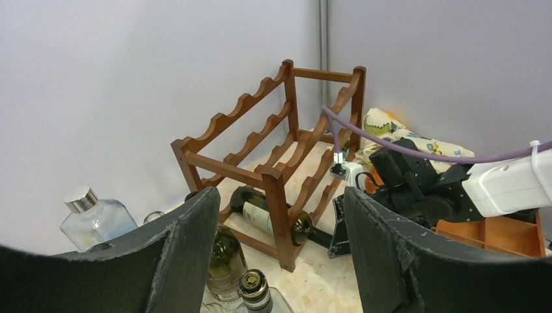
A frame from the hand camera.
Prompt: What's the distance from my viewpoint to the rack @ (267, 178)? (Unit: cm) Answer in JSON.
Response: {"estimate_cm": 44.1}

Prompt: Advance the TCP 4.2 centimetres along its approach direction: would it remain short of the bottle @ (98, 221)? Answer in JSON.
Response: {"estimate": true}

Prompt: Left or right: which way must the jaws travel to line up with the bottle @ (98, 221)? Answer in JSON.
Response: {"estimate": "left"}

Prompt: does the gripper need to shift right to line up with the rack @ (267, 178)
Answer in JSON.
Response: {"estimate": false}

